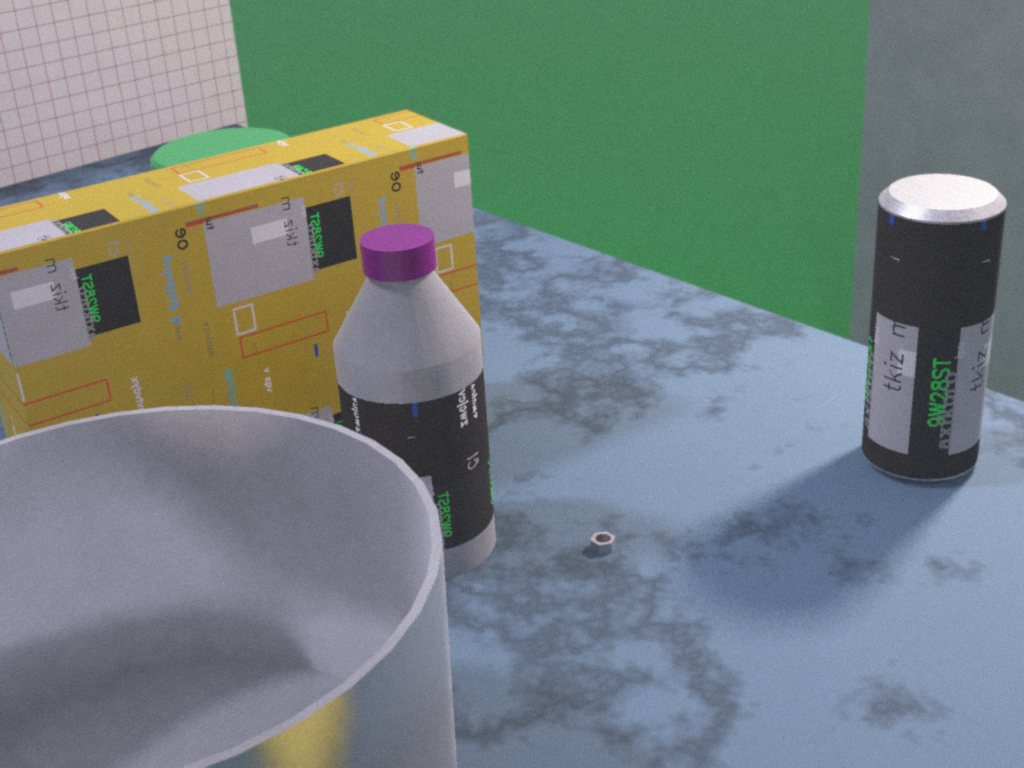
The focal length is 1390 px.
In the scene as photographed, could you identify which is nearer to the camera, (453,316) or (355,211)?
(453,316)

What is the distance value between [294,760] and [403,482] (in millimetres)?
123

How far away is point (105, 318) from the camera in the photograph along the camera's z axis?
1.874ft

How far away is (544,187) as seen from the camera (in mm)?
3060

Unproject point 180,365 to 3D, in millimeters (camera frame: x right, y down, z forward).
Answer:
(-143, -8, 599)

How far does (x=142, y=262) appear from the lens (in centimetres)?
57.2

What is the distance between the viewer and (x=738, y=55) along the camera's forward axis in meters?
3.966

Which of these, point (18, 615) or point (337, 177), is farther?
point (337, 177)

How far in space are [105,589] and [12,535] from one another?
4.4 centimetres

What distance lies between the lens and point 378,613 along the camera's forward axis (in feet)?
1.646

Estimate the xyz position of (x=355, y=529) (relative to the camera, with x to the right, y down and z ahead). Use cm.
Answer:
(-5.6, 5.2, 49.2)

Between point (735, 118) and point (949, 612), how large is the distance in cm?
299.8

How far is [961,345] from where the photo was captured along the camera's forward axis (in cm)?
60.3

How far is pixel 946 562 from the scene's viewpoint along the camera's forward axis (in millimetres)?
584

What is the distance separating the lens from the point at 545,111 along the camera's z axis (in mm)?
3579

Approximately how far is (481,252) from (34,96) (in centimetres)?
42.4

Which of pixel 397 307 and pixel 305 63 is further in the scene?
pixel 305 63
